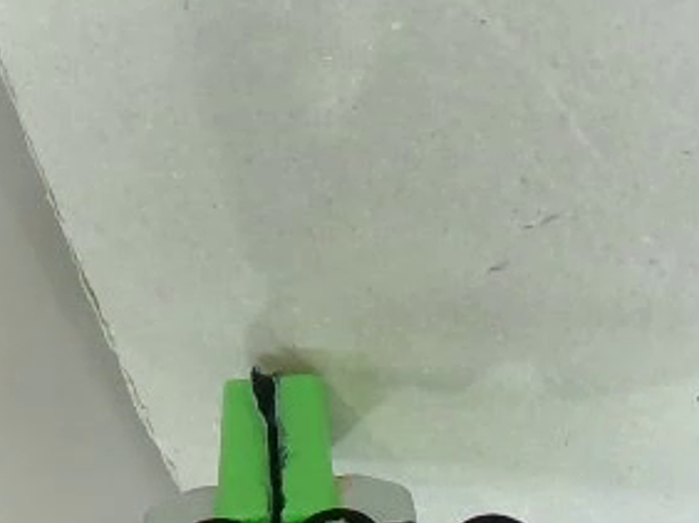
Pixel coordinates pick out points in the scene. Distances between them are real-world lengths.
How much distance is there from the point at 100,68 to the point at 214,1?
2.2cm

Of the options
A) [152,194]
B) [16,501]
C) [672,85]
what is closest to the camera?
[672,85]

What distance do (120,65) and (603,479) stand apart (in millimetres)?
109

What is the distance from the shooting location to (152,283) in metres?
0.15

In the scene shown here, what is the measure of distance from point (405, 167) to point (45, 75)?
5.7cm

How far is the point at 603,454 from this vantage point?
0.501ft

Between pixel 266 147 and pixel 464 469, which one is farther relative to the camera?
pixel 464 469

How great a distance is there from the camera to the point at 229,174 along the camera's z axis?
0.445 feet

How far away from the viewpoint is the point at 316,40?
123mm

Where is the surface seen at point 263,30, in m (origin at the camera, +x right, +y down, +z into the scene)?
(-0.012, -0.032, 0.123)

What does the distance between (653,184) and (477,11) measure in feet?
0.12

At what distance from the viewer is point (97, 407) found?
0.23 m

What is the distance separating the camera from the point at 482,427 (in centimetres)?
15.2

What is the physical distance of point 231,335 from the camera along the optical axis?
5.94 inches

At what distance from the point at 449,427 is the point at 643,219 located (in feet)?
0.16

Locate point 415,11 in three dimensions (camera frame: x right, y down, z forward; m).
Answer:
(0.009, -0.034, 0.119)

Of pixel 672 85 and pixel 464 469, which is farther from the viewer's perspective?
pixel 464 469

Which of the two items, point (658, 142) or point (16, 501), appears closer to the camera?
point (658, 142)

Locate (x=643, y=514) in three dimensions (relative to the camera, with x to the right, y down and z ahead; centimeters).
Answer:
(5.5, 4.7, 15.7)

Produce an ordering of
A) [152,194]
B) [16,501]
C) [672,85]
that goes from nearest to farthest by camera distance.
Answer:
[672,85] → [152,194] → [16,501]

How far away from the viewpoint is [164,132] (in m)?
0.13

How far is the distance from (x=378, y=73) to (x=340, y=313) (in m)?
0.04

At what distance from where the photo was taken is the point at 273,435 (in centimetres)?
14.0
